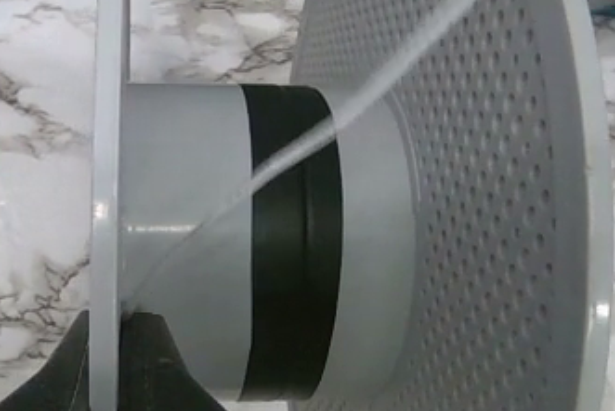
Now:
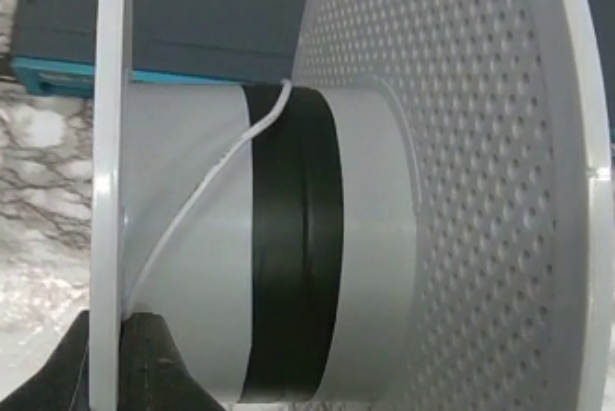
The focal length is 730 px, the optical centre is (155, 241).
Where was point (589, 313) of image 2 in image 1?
moved
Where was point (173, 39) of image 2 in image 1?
out of view
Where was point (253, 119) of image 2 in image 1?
moved
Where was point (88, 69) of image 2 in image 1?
out of view
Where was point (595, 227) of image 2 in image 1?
moved
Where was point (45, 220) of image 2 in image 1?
out of view
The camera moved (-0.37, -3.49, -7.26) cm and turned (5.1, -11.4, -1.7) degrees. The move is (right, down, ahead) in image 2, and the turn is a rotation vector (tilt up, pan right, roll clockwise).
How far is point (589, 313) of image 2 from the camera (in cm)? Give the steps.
In image 1: it moved, so can't triangulate
Estimated depth ≈ 9.4 cm
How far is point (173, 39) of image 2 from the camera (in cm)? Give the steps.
In image 1: out of view, so can't triangulate
Estimated depth ≈ 35.4 cm
